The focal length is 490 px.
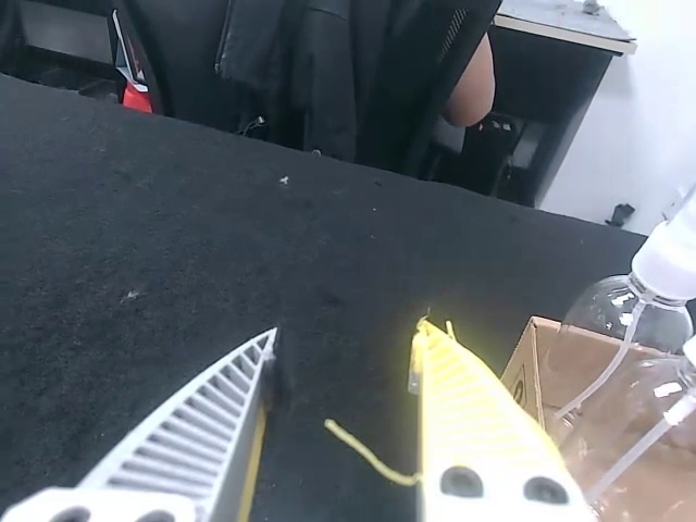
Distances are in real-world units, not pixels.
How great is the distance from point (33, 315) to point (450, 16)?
0.561 m

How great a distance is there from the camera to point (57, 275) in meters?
0.325

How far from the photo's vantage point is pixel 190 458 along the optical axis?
0.277ft

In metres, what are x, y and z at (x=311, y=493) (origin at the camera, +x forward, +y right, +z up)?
(0.232, -0.017, -0.110)

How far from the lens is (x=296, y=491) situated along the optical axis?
0.759ft

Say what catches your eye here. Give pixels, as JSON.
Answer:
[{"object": "box", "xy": [533, 358]}]

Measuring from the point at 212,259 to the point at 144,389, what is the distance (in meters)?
0.121

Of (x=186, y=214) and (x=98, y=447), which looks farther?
(x=186, y=214)

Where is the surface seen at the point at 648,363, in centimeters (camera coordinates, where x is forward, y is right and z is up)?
(19.2, 11.7, -4.0)

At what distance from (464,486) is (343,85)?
60.8cm

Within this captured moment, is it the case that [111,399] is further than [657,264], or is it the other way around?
[111,399]

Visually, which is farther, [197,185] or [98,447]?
[197,185]

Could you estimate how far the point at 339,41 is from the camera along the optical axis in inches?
23.84

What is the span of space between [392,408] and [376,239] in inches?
6.78

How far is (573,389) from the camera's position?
0.744 feet

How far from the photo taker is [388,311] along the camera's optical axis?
1.118 ft

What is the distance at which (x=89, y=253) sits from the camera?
348 millimetres

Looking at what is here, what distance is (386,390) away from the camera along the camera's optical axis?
11.22 inches
